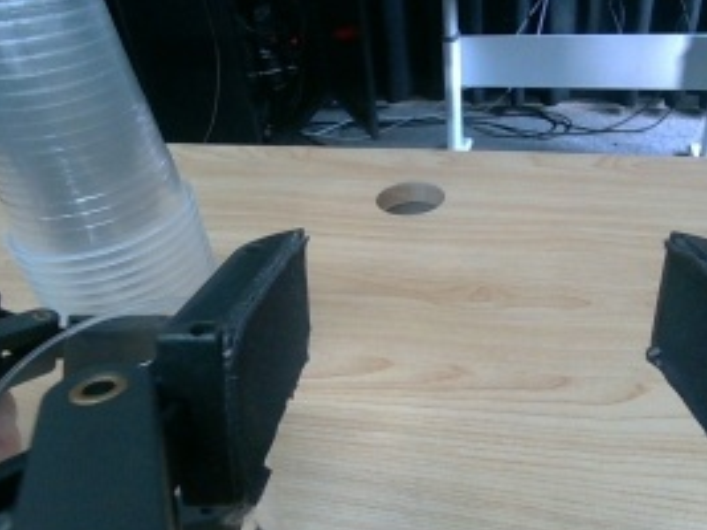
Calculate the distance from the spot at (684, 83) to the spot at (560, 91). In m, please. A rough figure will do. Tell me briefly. Straight line: 0.6 m.
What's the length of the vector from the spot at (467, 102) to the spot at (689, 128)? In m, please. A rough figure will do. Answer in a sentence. I'd say 0.8 m.
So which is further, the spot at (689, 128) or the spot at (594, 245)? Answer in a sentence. I think the spot at (689, 128).
